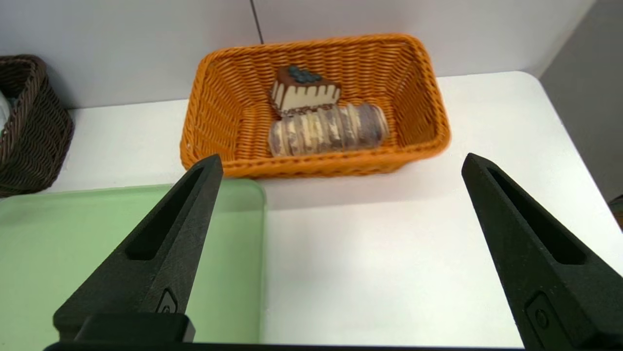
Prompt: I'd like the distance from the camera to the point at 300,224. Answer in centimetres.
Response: 38.7 cm.

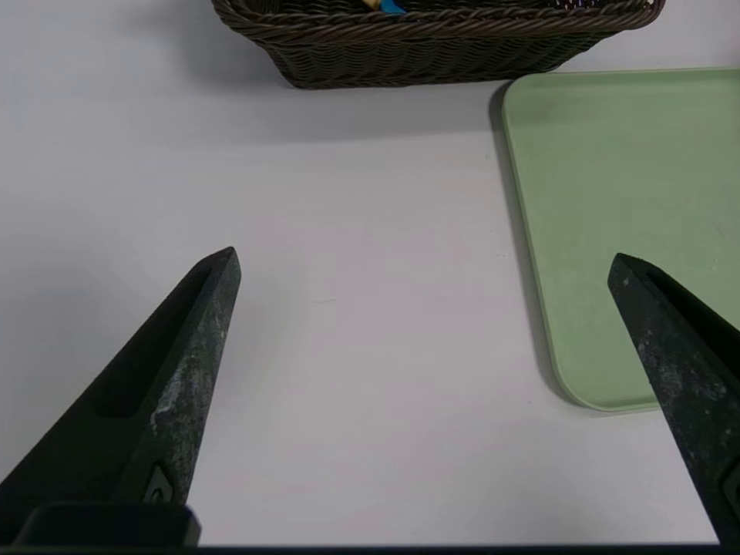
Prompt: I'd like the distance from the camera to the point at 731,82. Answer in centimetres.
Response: 42.5 cm.

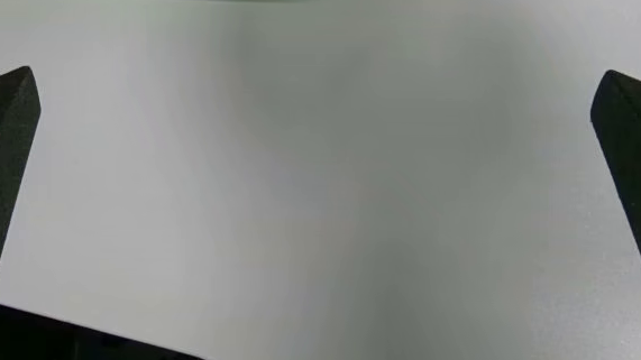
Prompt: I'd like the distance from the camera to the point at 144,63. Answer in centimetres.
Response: 29.0 cm.

